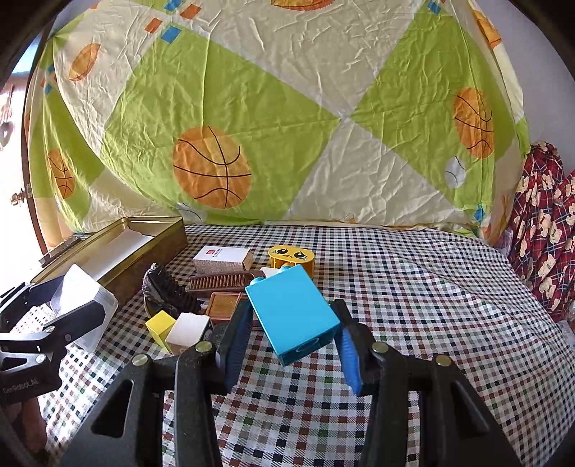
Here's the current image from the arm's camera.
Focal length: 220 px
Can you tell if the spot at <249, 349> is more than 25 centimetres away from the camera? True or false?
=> False.
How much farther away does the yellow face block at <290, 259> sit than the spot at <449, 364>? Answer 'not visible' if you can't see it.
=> 21.9 centimetres.
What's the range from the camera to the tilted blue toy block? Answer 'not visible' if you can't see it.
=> 9.6 centimetres.
